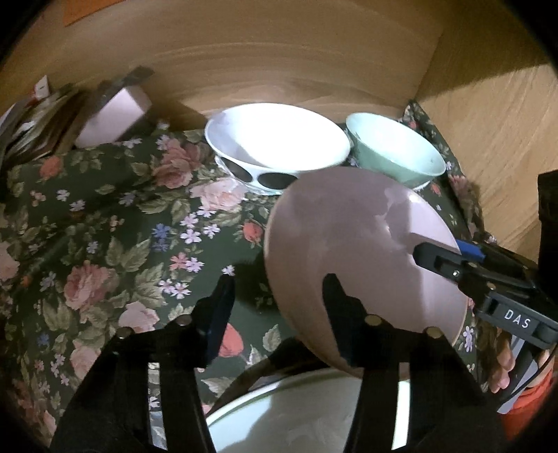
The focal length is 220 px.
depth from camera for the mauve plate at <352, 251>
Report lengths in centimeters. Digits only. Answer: 16.1
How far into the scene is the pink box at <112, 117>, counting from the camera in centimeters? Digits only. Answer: 12.1
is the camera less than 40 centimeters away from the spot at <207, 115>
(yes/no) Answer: yes
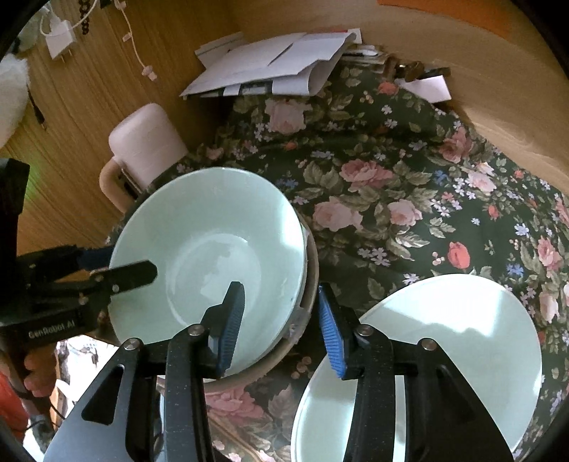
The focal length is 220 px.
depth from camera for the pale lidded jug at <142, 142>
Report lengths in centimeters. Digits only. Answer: 19.1
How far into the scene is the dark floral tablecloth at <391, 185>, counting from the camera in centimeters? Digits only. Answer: 21.0
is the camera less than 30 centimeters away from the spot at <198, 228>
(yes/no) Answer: yes
